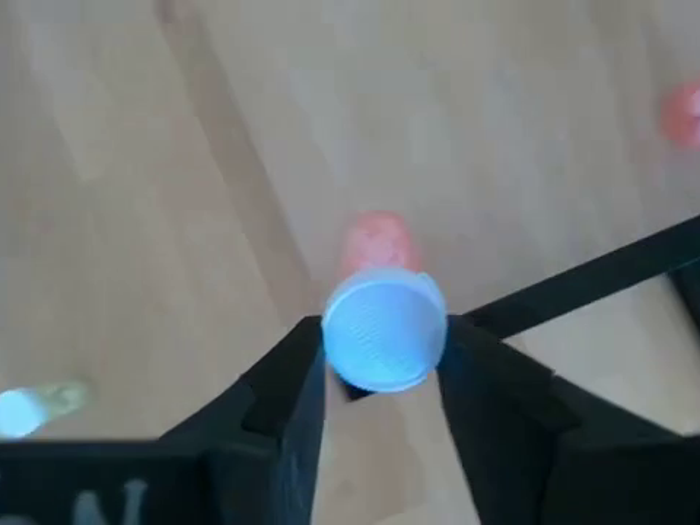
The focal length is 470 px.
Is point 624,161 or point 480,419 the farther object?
point 624,161

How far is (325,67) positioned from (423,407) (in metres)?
0.215

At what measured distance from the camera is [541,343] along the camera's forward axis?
0.990ft

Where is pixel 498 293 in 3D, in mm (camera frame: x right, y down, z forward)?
(49, 10, 157)

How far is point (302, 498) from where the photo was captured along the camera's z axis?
0.083 meters

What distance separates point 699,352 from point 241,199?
0.305 meters

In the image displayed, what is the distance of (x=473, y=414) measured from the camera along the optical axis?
0.083 meters

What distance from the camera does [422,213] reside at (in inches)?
6.35

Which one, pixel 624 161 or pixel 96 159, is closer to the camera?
pixel 624 161

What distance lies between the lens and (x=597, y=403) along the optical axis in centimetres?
6.8

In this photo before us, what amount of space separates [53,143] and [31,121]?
0.023 meters

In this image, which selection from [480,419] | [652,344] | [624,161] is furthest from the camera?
[652,344]

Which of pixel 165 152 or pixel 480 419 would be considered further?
pixel 165 152

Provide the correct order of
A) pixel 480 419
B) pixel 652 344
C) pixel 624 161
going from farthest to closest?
pixel 652 344, pixel 624 161, pixel 480 419

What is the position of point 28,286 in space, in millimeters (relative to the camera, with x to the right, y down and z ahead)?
(-221, 17, 313)

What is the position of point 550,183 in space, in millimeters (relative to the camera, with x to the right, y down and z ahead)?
(67, -27, 160)

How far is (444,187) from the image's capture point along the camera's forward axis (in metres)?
0.162

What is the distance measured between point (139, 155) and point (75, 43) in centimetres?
9.7

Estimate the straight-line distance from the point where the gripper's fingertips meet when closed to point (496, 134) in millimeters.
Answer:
92

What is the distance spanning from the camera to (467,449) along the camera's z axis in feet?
0.284

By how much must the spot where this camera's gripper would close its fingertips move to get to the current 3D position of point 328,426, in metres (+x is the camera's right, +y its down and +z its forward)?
(-0.020, 0.087, 0.189)

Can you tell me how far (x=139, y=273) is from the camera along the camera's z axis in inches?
12.25

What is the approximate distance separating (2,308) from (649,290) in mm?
429

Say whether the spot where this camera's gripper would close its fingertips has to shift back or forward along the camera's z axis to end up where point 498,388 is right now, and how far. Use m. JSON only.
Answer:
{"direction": "back", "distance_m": 0.036}

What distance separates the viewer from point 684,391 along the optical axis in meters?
0.295

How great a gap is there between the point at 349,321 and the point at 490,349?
1.09 inches

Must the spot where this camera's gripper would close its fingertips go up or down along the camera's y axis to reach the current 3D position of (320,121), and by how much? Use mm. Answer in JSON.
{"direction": "up", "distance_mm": 68}
